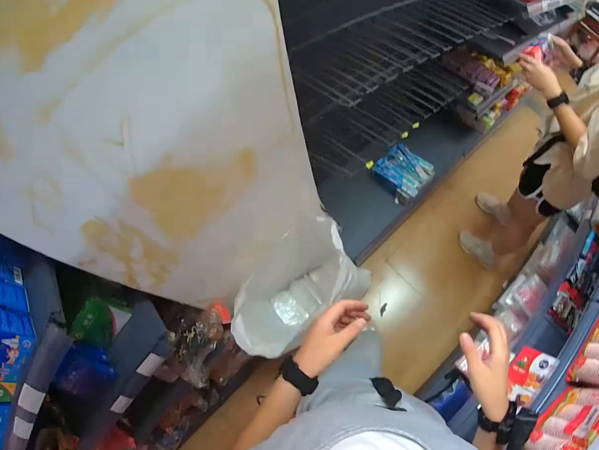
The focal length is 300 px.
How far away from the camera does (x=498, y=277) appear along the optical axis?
50.67 inches

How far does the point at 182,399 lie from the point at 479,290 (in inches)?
58.61

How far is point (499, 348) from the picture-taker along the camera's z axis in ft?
0.955

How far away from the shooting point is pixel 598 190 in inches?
24.31

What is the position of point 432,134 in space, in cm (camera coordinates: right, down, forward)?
(71.1, -52.4, 151.4)

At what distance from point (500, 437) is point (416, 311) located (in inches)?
44.25

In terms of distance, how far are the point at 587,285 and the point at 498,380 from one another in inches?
37.39

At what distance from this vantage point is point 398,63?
63.0cm

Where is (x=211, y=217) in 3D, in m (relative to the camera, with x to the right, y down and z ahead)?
(-0.188, -0.018, 0.624)

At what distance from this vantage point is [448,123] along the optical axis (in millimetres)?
1541

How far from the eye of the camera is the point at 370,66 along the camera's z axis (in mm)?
640

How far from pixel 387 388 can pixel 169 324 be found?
77.5 centimetres

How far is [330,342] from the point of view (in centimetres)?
37.6

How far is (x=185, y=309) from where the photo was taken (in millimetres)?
850

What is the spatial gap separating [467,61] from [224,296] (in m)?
1.651

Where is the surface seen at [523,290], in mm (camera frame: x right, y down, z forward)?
(985, 273, 1046)

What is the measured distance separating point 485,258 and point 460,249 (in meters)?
0.145

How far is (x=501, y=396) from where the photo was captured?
10.49 inches
